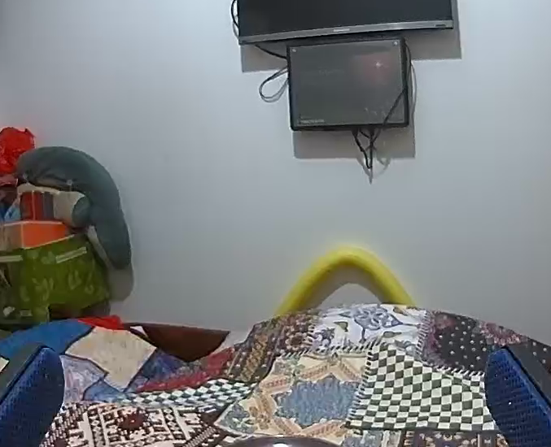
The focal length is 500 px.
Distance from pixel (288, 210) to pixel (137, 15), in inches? 39 in.
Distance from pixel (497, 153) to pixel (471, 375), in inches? 39 in.
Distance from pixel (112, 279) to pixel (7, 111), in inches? 38 in.
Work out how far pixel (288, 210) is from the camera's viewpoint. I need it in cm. 178 cm.
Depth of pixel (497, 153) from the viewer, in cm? 152 cm.
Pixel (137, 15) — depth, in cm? 184 cm.
